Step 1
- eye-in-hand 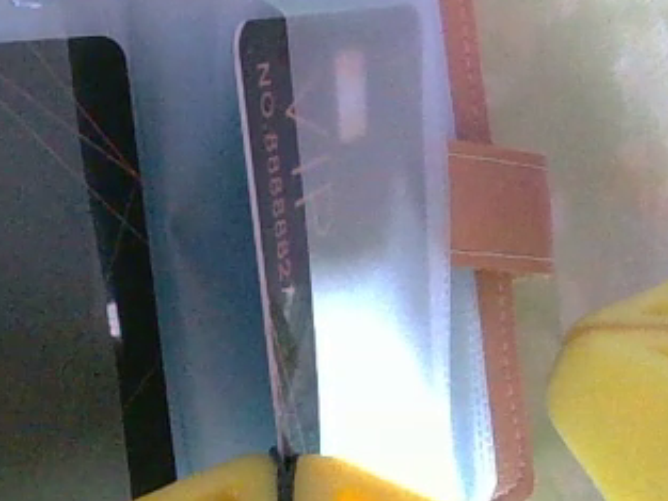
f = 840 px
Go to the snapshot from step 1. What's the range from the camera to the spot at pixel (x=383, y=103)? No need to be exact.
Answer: 0.12 m from the camera.
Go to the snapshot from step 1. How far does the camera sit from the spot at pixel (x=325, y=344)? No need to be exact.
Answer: Looks like 0.12 m.
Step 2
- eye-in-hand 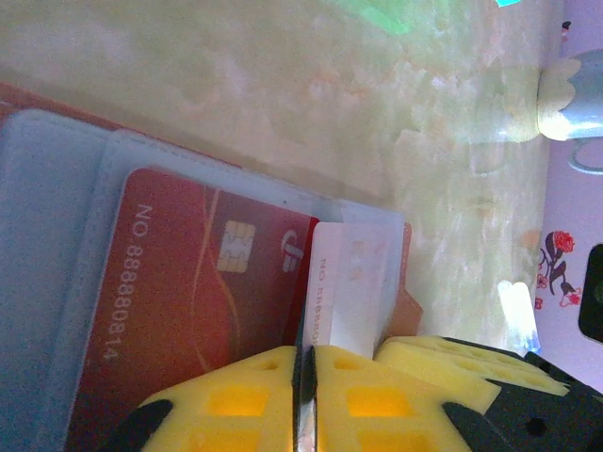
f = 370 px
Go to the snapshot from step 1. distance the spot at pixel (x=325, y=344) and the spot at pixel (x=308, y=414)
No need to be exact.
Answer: ~0.01 m
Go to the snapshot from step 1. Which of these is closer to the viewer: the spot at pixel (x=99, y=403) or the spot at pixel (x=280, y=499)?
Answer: the spot at pixel (x=280, y=499)
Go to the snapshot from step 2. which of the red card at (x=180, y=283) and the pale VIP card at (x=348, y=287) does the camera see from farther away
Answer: The more distant is the pale VIP card.
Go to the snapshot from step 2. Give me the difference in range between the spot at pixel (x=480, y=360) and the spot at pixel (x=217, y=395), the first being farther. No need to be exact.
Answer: by 0.07 m
